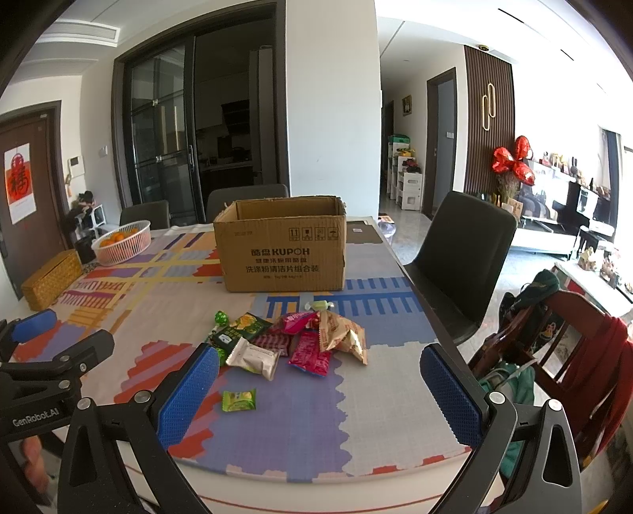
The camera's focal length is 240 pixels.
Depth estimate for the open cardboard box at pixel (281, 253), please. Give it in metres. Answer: Close to 0.420 metres.
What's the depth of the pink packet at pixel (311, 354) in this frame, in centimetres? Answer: The depth is 30.6 centimetres.
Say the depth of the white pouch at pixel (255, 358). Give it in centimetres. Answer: The depth is 28.4 centimetres.
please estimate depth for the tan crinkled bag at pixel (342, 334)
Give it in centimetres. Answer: Roughly 29.7 centimetres.
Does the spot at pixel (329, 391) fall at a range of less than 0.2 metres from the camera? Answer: no
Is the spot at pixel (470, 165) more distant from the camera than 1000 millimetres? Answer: yes
